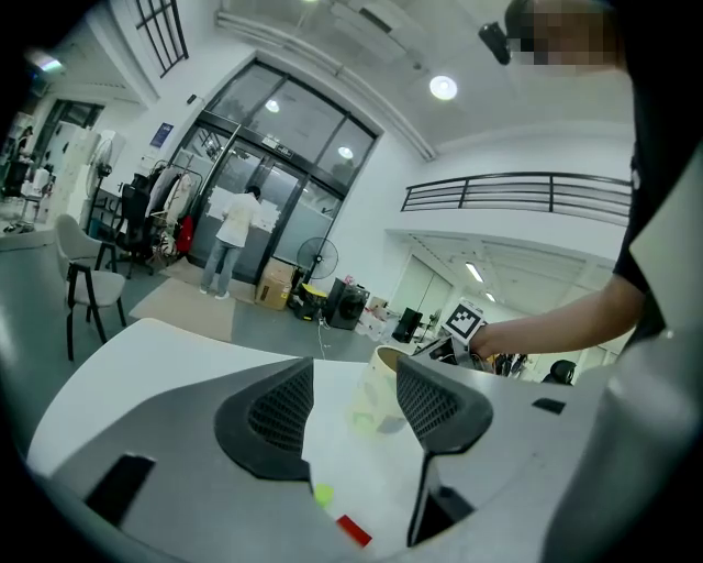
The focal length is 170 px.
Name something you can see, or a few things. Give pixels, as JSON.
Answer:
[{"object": "yellow-green block", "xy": [324, 495]}]

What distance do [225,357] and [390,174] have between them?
4.511 m

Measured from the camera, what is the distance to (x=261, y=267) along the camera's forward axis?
3.068 m

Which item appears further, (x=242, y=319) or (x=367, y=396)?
(x=242, y=319)

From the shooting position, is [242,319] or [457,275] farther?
[457,275]

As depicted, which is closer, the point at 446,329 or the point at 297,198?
the point at 446,329

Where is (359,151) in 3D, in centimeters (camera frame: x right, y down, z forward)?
(9.0, -310.6, 343.7)

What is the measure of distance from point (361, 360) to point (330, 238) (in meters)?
2.423

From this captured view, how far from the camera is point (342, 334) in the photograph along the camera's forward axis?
284.9 cm

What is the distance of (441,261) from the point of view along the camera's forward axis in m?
5.205

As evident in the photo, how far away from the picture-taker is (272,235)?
303.4 centimetres

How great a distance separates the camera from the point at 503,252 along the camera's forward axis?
2.533 metres

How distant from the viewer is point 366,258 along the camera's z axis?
12.930 ft

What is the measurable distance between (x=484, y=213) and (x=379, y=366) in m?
2.845

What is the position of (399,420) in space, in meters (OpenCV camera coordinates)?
(0.105, 0.343, 0.323)

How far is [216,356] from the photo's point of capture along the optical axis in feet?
1.120

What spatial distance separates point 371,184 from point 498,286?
4692 millimetres

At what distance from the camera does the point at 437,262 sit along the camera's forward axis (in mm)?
5301
